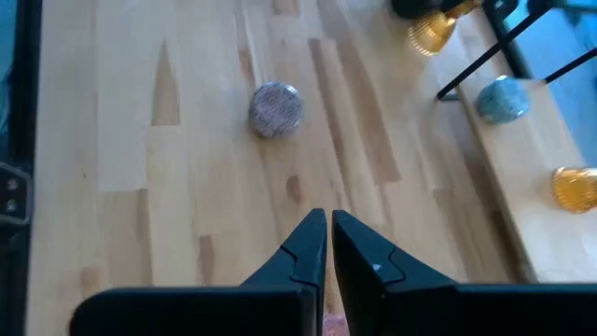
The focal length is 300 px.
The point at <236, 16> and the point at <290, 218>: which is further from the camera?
It's the point at <236, 16>.
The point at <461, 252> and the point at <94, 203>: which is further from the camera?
It's the point at <461, 252>.
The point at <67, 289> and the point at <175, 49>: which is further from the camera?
It's the point at <175, 49>.
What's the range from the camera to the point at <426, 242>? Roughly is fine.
I'd say 39 cm.
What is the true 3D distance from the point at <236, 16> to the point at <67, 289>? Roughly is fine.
They're about 37 cm apart.
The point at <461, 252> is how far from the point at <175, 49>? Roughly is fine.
Looks like 45 cm.
